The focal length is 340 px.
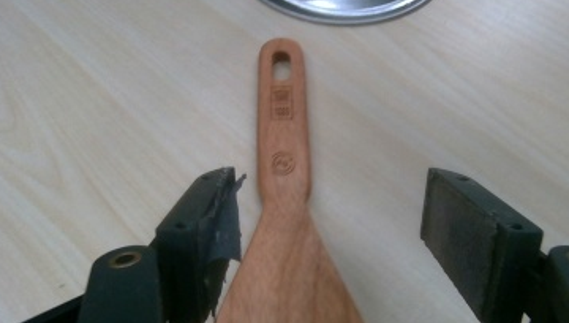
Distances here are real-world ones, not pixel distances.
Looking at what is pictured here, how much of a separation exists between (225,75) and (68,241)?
0.111 meters

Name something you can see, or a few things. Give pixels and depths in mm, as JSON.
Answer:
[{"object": "spatula", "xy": [285, 246], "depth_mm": 141}]

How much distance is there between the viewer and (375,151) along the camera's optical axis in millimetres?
168

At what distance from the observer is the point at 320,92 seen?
7.22 inches

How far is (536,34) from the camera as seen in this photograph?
0.193m

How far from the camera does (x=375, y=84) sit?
0.603 ft

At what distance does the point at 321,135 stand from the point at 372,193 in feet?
0.126

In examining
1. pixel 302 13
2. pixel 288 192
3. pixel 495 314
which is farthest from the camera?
pixel 302 13

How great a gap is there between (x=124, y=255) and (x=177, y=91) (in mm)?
137

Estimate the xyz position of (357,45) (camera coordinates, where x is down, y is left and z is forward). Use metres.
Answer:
(-0.066, -0.042, 0.195)

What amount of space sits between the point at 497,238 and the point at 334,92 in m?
0.128

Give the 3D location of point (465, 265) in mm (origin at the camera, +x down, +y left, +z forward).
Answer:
(24, -43, 78)

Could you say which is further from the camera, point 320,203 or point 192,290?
point 320,203

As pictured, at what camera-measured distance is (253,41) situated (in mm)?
200

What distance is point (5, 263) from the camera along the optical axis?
154mm

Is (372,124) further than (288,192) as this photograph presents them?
Yes

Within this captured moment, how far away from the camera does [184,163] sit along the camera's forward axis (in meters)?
0.170

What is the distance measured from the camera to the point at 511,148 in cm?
16.5
